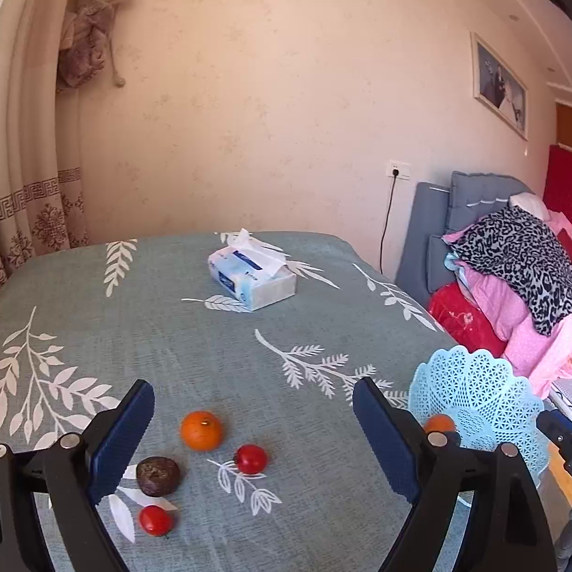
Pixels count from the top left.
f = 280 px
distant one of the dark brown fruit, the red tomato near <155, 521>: the dark brown fruit
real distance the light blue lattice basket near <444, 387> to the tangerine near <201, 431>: 29.4 cm
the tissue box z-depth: 42.6 cm
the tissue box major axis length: 14.7 cm
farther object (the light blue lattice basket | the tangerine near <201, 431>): the light blue lattice basket
